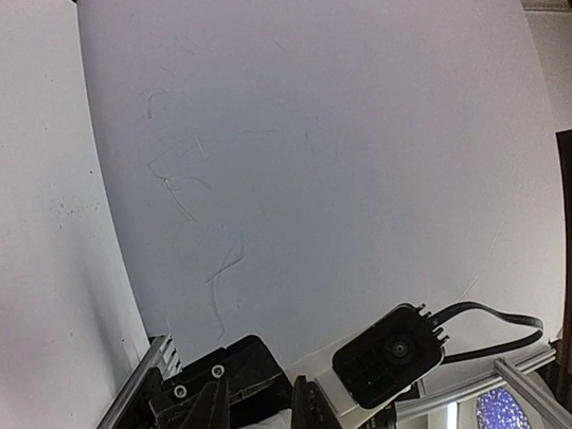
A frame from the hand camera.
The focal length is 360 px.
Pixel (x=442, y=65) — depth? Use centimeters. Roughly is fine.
Pixel (x=442, y=65) sits about 63 cm away.
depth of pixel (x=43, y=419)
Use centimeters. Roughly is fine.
Roughly 29 cm.
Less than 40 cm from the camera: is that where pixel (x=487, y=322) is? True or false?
False.
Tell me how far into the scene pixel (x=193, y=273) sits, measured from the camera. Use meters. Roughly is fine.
Roughly 0.66 m.
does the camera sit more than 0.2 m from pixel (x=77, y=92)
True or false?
True.
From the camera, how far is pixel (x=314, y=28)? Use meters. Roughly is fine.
Depth: 0.62 m.
